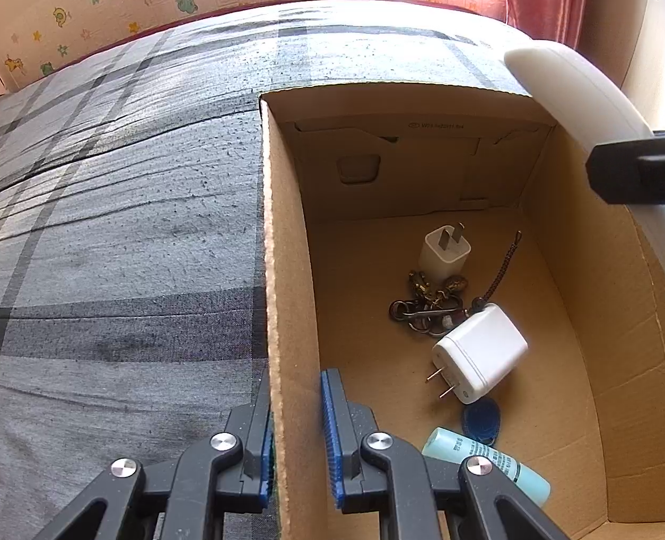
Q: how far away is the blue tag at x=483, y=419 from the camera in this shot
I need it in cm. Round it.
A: ~17 cm
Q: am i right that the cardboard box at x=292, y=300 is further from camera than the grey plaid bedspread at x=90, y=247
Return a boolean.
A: false
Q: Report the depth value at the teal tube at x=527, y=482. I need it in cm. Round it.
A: ~13 cm
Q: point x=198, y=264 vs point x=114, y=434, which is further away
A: point x=198, y=264
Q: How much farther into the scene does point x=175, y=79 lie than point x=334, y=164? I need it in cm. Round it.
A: ~23 cm
